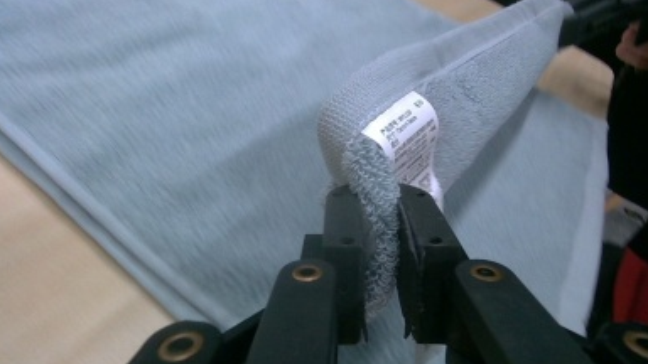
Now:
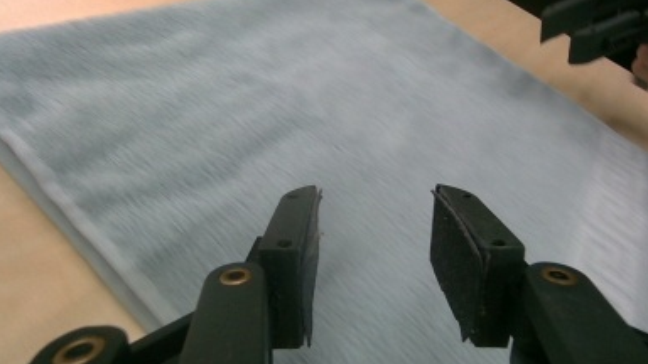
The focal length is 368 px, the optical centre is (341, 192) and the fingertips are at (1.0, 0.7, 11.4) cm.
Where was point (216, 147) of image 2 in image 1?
[108, 43]
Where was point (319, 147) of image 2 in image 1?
[212, 50]
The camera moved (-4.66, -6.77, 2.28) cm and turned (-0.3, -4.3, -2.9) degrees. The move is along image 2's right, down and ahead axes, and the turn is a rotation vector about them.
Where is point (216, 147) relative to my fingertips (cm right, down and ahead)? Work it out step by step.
Match in image 1: (108, 43)
Lens distortion: small
Without the rotation = (108, 43) rotated by (0.3, 4.3, 2.9) degrees = (152, 37)
Parallax in y = 37 - 147 = -110 px
Pixels from centre = 37 - 192 = -155 px
Depth = (focal length * move down - pixels from centre * move ahead) / parallax = (368 * (-6.77) - (-155) * 2.28) / (-110) = (-2491.36 - (-353.4)) / (-110) = -2137.96 / (-110) = 19.4 cm
Right of the camera = (x - centre x) * depth / focal length = (216 - 341) * 19.4 / 368 = -6.6 cm
Down from the camera = (y - centre y) * depth / focal length = (147 - 192) * 19.4 / 368 = -2.4 cm
Offset = (right, down, depth) - fingertips = (-6.6, -2.4, 19.4) - (1.0, 0.7, 11.4) = (-7.6, -3.1, 8.0) cm
Between the fingers? no
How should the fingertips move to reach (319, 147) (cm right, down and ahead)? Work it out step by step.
Match in image 1: (212, 50)
Lens distortion: small
Without the rotation = (212, 50) rotated by (0.3, 4.3, 2.9) degrees = (249, 45)
Parallax in y = 45 - 147 = -102 px
Pixels from centre = 45 - 192 = -147 px
Depth = (focal length * move down - pixels from centre * move ahead) / parallax = (368 * (-6.77) - (-147) * 2.28) / (-102) = (-2491.36 - (-335.16)) / (-102) = -2156.2 / (-102) = 21.1 cm
Right of the camera = (x - centre x) * depth / focal length = (319 - 341) * 21.1 / 368 = -1.3 cm
Down from the camera = (y - centre y) * depth / focal length = (147 - 192) * 21.1 / 368 = -2.6 cm
Offset = (right, down, depth) - fingertips = (-1.3, -2.6, 21.1) - (1.0, 0.7, 11.4) = (-2.3, -3.3, 9.7) cm
Between the fingers? no
